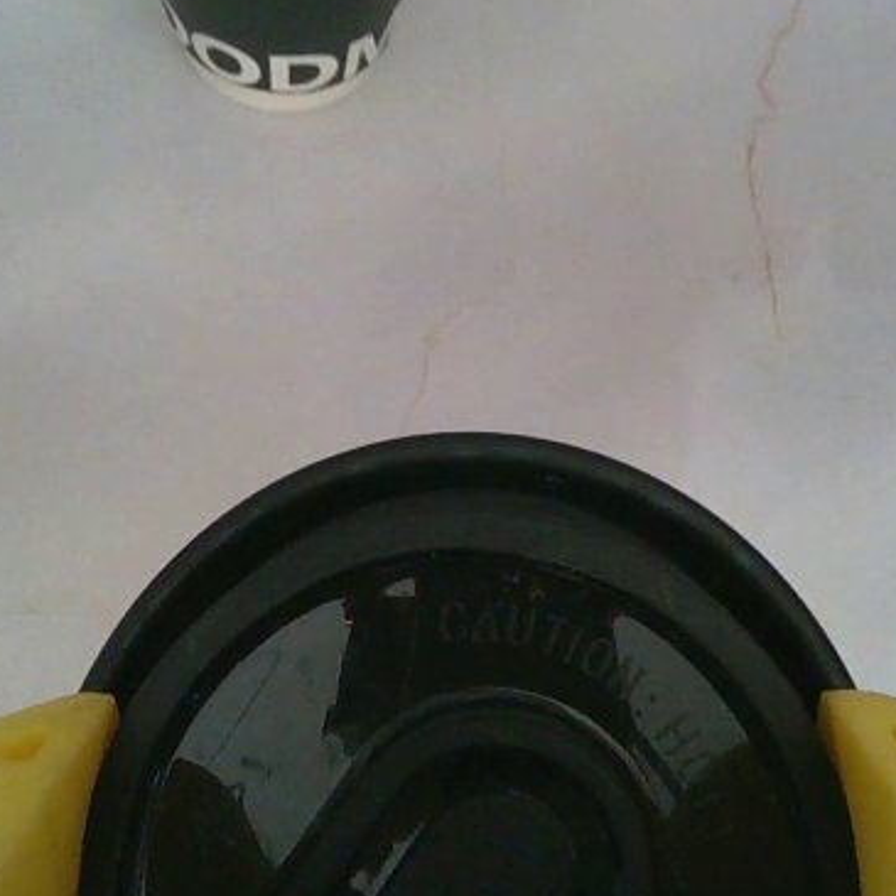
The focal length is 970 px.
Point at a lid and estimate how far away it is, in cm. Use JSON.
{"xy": [467, 698], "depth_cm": 8.8}
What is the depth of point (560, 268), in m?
0.277
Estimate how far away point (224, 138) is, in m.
0.272
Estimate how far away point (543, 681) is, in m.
0.089
